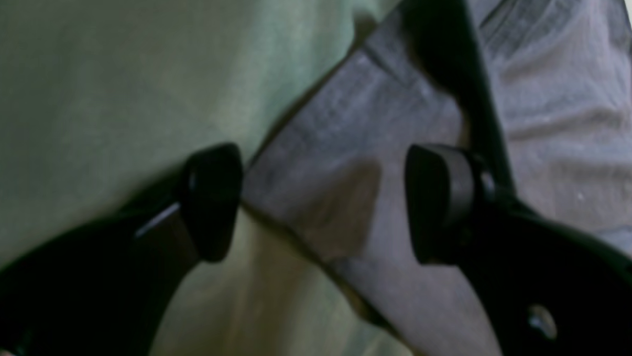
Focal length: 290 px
Question: What's the range from the camera to the spot at <166, 220>? Round it.
Answer: 7cm

Question: So how far away from us is the spot at <375, 172> in this picture? Round it.
Answer: 15cm

Question: Tell me the distance from the viewpoint to the spot at <511, 16>. Round it.
Answer: 17cm

Question: If you measured straight from the spot at <446, 288> to the spot at <511, 16> with a ruler, what would you get? Round it.
Answer: 17cm

Question: How far does the camera sit from the spot at <328, 255>? Round it.
Answer: 14cm

Question: Which one is less deep in the scene, the spot at <446, 288> or the spot at <212, 66>?
Answer: the spot at <212, 66>

Question: Roughly how far is the spot at <166, 220> from the spot at <375, 172> in the actual scene? Round it.
Answer: 10cm

